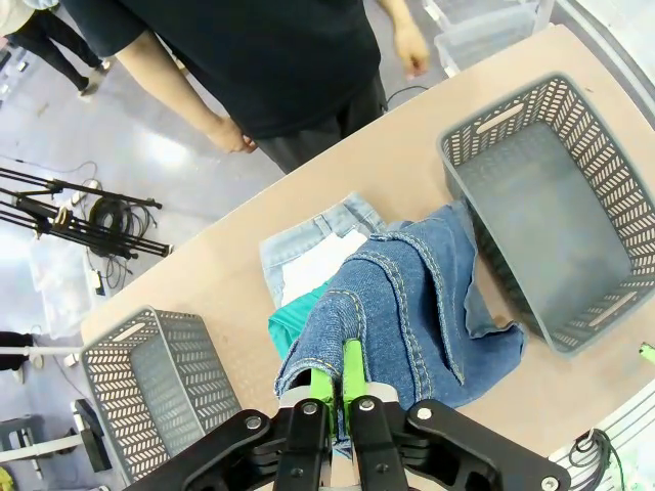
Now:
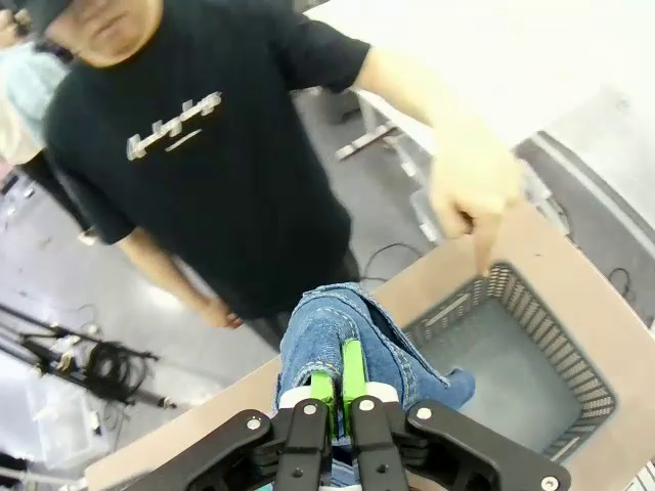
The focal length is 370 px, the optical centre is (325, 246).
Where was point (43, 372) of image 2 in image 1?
[39, 233]
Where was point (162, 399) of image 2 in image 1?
[165, 248]
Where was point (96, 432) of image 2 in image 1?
[99, 291]
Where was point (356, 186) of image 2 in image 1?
[375, 25]
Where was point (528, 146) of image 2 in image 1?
[561, 12]
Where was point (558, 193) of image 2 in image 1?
hidden
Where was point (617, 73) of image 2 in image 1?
out of view
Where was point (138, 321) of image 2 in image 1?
[140, 170]
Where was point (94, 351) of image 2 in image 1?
[95, 207]
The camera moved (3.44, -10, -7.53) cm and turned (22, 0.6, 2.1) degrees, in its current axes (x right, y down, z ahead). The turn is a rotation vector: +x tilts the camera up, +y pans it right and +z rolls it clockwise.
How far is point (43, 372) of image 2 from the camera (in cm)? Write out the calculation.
Same point in image 1: (39, 233)
Lens distortion: too large to triangulate
Depth ≈ 114.0 cm
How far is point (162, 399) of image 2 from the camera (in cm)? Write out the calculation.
Same point in image 1: (165, 248)
Lens distortion: too large to triangulate
Depth ≈ 162.4 cm
